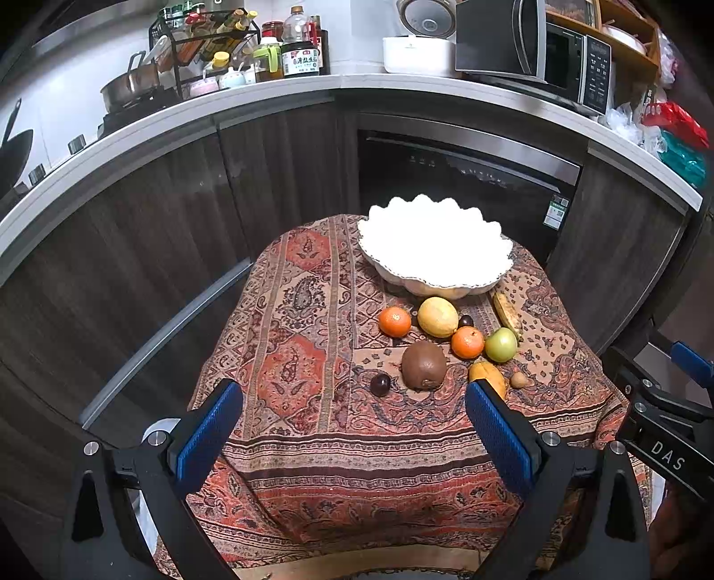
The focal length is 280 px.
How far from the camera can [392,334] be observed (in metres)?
0.38

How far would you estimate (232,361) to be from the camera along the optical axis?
0.37 metres

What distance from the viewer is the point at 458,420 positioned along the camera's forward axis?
0.981 ft

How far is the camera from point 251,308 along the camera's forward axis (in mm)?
443

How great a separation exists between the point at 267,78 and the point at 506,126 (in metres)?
0.63

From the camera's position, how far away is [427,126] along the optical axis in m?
0.56

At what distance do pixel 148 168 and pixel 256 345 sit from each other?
357 mm

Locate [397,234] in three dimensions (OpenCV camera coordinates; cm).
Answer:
(8.9, -14.1, 54.2)

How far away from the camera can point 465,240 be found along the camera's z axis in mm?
527

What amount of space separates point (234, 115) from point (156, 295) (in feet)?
1.27

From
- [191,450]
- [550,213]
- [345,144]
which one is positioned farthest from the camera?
[345,144]

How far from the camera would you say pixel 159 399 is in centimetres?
51.2

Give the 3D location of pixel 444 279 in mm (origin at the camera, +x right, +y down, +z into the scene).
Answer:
(160, -43, 466)

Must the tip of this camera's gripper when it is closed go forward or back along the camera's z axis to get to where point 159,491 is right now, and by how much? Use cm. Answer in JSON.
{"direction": "back", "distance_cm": 8.7}

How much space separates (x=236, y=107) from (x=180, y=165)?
0.16 meters

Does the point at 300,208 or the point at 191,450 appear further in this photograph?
the point at 300,208

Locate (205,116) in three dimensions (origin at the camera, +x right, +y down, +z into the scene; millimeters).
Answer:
(-270, -341, 359)

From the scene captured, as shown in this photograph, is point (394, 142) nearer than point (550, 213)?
No

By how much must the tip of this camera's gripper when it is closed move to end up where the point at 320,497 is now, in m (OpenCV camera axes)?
(-0.036, 0.176, 0.112)

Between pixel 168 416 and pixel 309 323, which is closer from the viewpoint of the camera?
pixel 309 323

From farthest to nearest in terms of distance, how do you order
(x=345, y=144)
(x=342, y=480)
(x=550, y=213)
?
(x=345, y=144) → (x=550, y=213) → (x=342, y=480)

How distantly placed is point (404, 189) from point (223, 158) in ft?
1.61

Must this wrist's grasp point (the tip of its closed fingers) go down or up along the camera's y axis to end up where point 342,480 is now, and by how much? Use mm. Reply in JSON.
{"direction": "down", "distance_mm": 160}

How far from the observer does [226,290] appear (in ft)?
1.97

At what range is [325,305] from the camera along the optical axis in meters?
0.44

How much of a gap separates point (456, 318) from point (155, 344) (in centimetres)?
57.8

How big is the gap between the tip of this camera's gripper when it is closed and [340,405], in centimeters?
21.0
